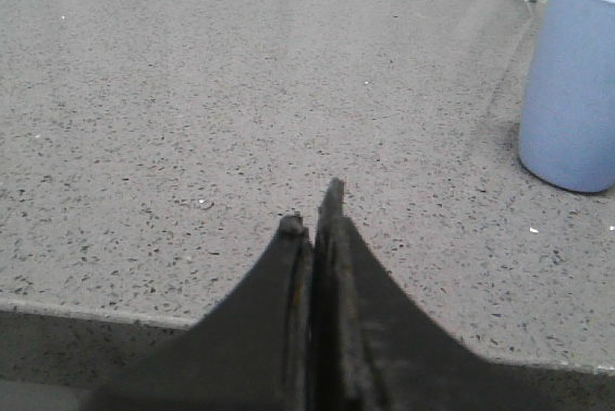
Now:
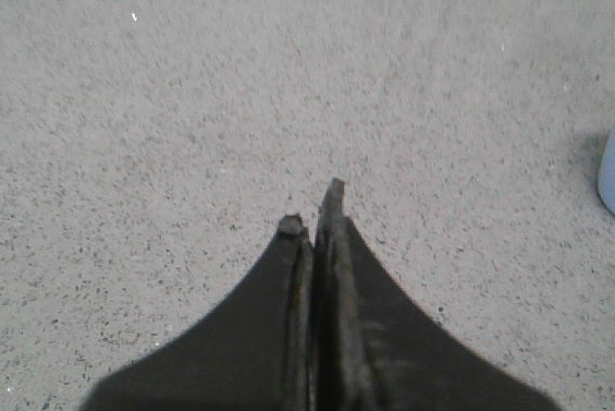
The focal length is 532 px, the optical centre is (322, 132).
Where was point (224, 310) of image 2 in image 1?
on the gripper
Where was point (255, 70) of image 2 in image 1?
[348, 64]
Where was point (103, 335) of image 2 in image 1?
[176, 198]
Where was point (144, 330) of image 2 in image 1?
[219, 203]
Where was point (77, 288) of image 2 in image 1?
[154, 162]
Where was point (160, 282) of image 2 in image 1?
[241, 174]
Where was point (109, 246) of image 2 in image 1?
[192, 141]
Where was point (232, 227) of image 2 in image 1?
[320, 152]
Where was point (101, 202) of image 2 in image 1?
[189, 113]
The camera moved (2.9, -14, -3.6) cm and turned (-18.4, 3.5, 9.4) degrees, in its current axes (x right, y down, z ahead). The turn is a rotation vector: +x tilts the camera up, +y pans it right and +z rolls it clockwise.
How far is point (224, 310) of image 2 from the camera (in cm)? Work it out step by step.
Match in image 1: it moves with the camera, so can't triangulate
Depth ≈ 7.9 cm
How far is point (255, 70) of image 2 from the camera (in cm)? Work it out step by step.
Match in image 1: (348, 64)
Lens distortion: small
Without the rotation = (348, 64) rotated by (18.4, -3.5, -9.4) degrees = (289, -124)
Disparity in y = -124 − 70 = -194 px
Pixels from centre = -124 − 132 = -256 px
Depth = (focal length × move down − pixels from centre × move ahead) / disparity = (532 × (-14) − (-256) × (-3.6)) / (-194) = (-7448 − 921.6) / (-194) = -8369.6 / (-194) = 43.1 cm
